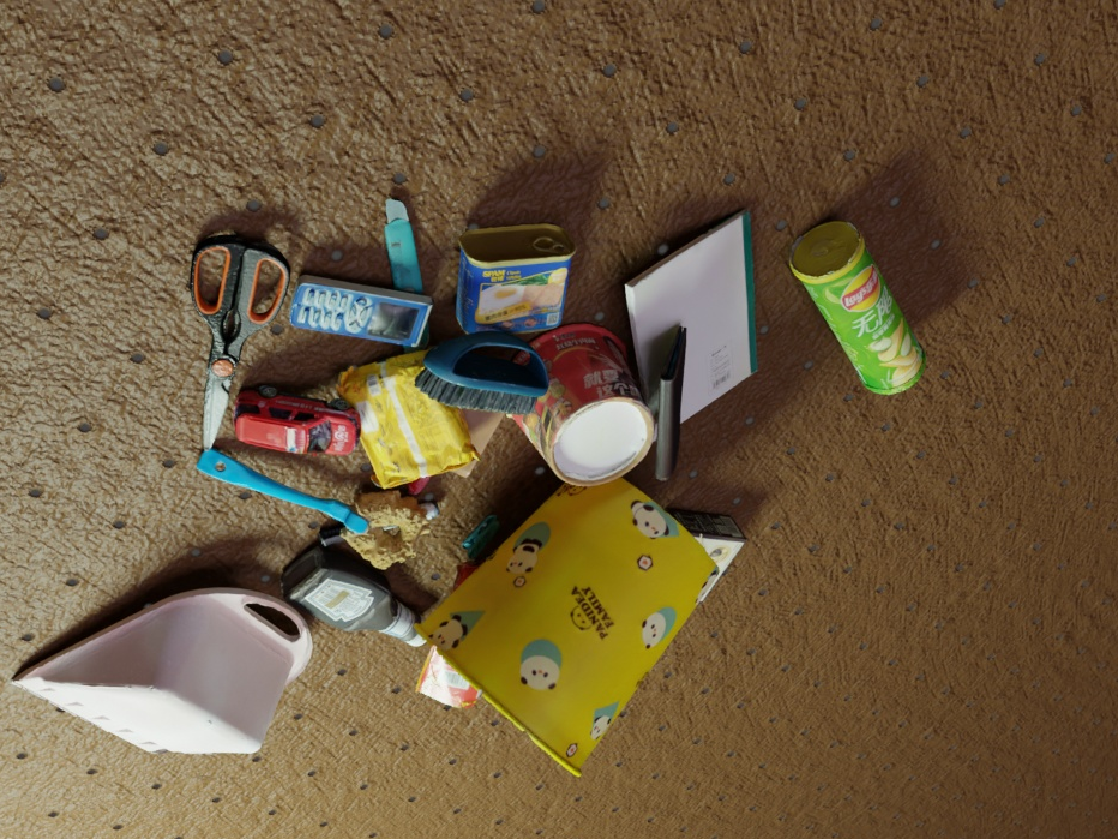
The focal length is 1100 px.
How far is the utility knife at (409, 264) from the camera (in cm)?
99.1
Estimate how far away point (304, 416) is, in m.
1.00
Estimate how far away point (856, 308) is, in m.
1.10
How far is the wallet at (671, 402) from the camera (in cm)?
106.9
